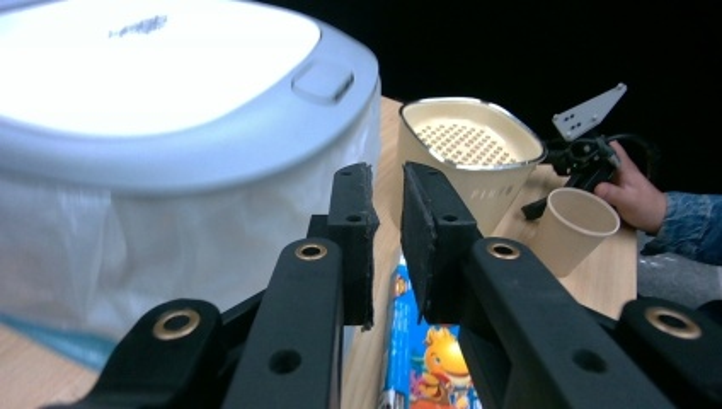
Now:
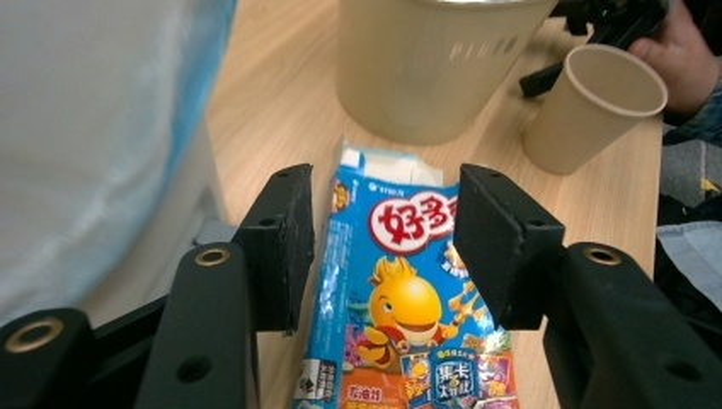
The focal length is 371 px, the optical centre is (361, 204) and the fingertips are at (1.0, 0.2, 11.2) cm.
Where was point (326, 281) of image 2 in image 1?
[395, 341]
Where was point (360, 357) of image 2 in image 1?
[420, 391]
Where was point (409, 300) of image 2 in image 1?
[451, 357]
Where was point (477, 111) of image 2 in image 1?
[492, 230]
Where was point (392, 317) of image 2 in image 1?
[441, 367]
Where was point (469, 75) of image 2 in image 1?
[484, 208]
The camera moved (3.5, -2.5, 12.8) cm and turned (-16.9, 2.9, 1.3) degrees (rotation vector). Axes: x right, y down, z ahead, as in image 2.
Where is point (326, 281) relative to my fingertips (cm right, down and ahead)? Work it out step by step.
In image 1: (395, 341)
Lens distortion: small
With the camera's turn undone = (395, 341) rotated by (16.9, -2.9, -1.3) degrees = (376, 225)
Parallax in y = 225 − 281 = -56 px
Pixels from centre = 225 − 204 = 21 px
Depth = (focal length × move down − pixels from centre × move ahead) ÷ parallax = (371 × (-2.5) − 21 × 12.8) ÷ (-56) = (-927.5 − 268.8) ÷ (-56) = -1196.3 ÷ (-56) = 21.4 cm
Right of the camera = (x − centre x) × depth ÷ focal length = (326 − 361) × 21.4 ÷ 371 = -2.0 cm
Down from the camera = (y − centre y) × depth ÷ focal length = (281 − 204) × 21.4 ÷ 371 = 4.4 cm
Offset = (right, down, depth) − fingertips = (-2.0, 4.4, 21.4) − (1.0, 0.2, 11.2) = (-3.0, 4.2, 10.2) cm
If I closed now, would that point be between the fingertips? no
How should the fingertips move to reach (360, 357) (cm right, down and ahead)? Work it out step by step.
In image 1: (420, 391)
Lens distortion: small
With the camera's turn undone = (420, 391) rotated by (16.9, -2.9, -1.3) degrees = (399, 267)
Parallax in y = 267 − 357 = -90 px
Pixels from centre = 267 − 204 = 63 px
Depth = (focal length × move down − pixels from centre × move ahead) ÷ parallax = (371 × (-2.5) − 63 × 12.8) ÷ (-90) = (-927.5 − 806.4) ÷ (-90) = -1733.9 ÷ (-90) = 19.3 cm
Right of the camera = (x − centre x) × depth ÷ focal length = (360 − 361) × 19.3 ÷ 371 = -0.1 cm
Down from the camera = (y − centre y) × depth ÷ focal length = (357 − 204) × 19.3 ÷ 371 = 8.0 cm
Offset = (right, down, depth) − fingertips = (-0.1, 8.0, 19.3) − (1.0, 0.2, 11.2) = (-1.1, 7.8, 8.1) cm
If I closed now, would that point be between the fingertips? no
